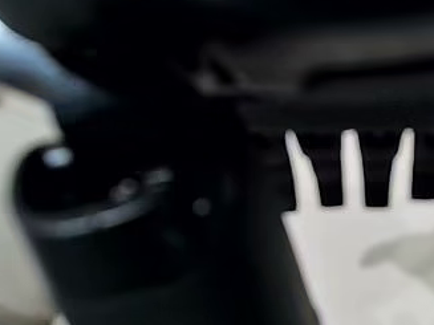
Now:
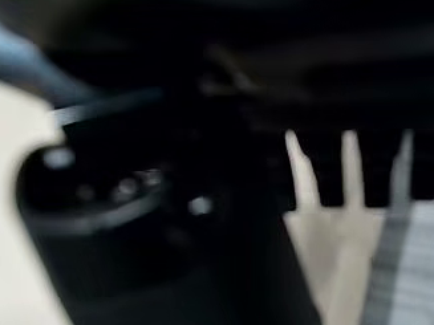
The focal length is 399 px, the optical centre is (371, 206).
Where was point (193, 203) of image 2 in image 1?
on the gripper
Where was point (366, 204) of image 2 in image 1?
on the gripper
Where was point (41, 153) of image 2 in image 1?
on the gripper
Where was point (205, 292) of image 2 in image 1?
on the gripper
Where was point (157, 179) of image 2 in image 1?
on the gripper
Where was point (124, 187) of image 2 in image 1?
on the gripper
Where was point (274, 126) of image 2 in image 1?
on the gripper
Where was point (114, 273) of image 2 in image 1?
on the gripper
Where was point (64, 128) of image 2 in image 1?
on the gripper
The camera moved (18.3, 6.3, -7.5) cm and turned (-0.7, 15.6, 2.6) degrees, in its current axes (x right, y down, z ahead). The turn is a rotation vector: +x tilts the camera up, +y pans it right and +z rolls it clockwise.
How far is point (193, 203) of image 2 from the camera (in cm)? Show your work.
Match in image 1: it moves with the camera, so can't triangulate
Depth by eye ≈ 6.3 cm
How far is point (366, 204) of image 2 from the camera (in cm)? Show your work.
Match in image 1: it moves with the camera, so can't triangulate
Depth by eye ≈ 14.0 cm
